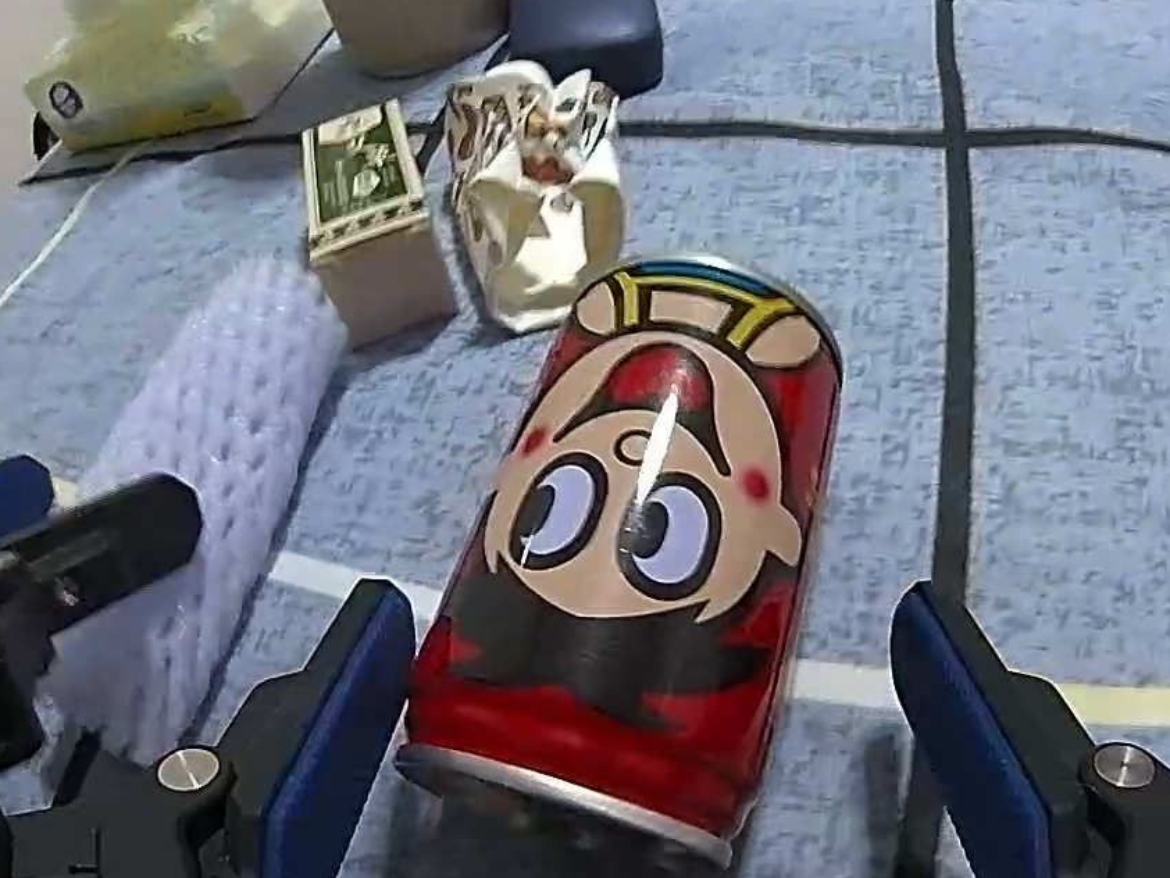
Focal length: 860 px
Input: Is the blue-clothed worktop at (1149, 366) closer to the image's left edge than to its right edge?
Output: No
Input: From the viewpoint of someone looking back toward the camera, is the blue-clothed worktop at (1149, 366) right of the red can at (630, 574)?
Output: No
